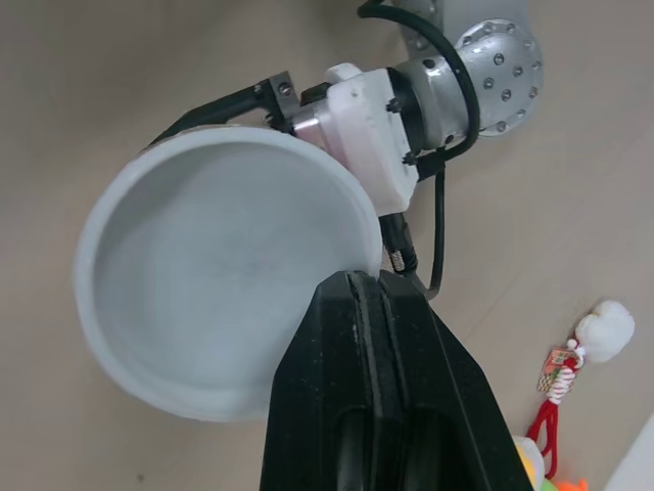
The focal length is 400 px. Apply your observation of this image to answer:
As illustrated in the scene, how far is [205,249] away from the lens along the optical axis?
0.098m

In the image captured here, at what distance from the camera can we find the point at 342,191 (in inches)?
3.64

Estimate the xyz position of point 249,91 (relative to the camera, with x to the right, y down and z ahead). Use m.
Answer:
(-0.034, -0.068, 0.177)

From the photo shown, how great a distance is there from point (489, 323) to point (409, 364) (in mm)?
336

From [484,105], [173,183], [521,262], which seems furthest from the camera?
[521,262]

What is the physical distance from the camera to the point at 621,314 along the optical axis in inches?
16.80

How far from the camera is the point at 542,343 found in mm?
409

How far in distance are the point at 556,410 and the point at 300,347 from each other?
18.48 inches

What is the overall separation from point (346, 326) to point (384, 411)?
0.052ft

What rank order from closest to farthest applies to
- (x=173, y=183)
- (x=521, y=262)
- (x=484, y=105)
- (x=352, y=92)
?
(x=173, y=183), (x=352, y=92), (x=484, y=105), (x=521, y=262)

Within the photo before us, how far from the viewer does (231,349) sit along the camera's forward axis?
0.102m

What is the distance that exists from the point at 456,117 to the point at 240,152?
14.3cm

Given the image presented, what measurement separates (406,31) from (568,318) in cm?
36.0

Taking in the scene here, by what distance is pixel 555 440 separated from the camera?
429 mm

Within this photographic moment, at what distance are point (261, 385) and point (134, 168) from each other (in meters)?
0.059

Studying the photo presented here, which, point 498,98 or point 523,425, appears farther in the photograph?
point 523,425

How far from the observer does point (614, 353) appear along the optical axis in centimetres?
42.2

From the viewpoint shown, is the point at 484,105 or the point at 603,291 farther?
the point at 603,291

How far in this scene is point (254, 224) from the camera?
99 mm

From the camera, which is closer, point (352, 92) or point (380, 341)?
point (380, 341)

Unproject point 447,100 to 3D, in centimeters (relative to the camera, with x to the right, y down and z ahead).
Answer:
(5.7, -6.9, 19.1)

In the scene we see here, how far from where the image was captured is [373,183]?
0.146 m

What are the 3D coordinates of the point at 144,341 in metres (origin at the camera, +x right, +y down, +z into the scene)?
(-0.042, 0.022, 0.092)
